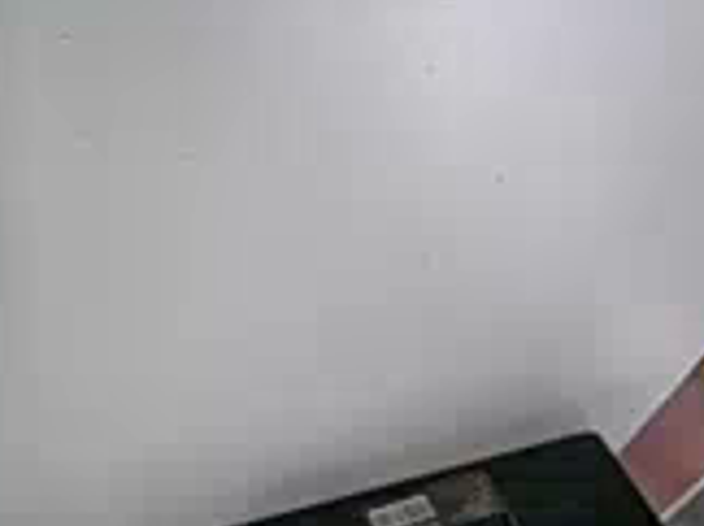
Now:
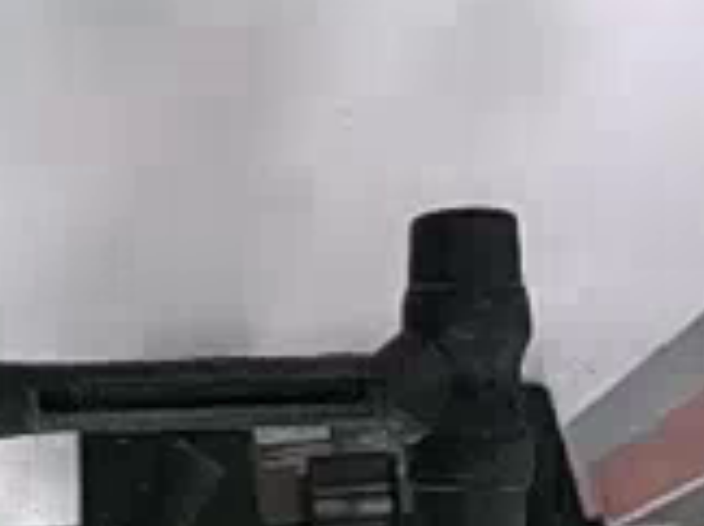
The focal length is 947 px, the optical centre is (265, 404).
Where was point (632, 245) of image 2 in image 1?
[685, 275]
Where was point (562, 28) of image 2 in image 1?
[673, 85]
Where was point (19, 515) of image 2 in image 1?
out of view
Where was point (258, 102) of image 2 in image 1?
[444, 184]
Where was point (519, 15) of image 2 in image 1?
[646, 78]
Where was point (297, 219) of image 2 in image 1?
[442, 294]
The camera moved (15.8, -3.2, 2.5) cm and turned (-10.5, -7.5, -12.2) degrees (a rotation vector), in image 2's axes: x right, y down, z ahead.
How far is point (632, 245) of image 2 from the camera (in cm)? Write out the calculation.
Match in image 1: (685, 275)
Lens distortion: small
Without the rotation = (685, 275) rotated by (10.5, 7.5, 12.2) degrees = (902, 194)
Parallax in x = 902 − 632 = 270 px
Pixels from centre = 902 − 265 = 637 px
Depth = (focal length × move right − pixels from centre × move ahead) ÷ parallax = (947 × 15.8 − 637 × 2.5) ÷ 270 = (14962.6 − 1592.5) ÷ 270 = 13370.1 ÷ 270 = 49.5 cm
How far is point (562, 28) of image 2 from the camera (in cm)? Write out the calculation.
Match in image 1: (673, 85)
Lens distortion: small
Without the rotation = (673, 85) rotated by (10.5, 7.5, 12.2) degrees = (959, -30)
Parallax in x = 959 − 562 = 397 px
Pixels from centre = 959 − 265 = 694 px
Depth = (focal length × move right − pixels from centre × move ahead) ÷ parallax = (947 × 15.8 − 694 × 2.5) ÷ 397 = (14962.6 − 1735) ÷ 397 = 13227.6 ÷ 397 = 33.3 cm
